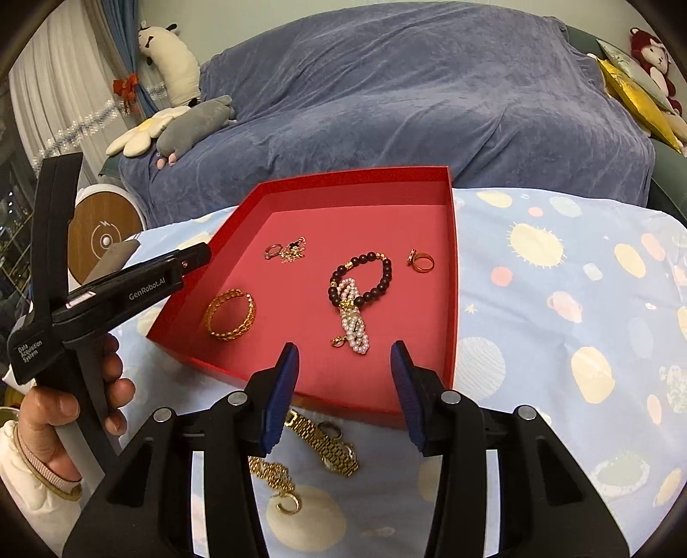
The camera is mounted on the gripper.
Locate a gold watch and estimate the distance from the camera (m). (x=326, y=446), 0.144m
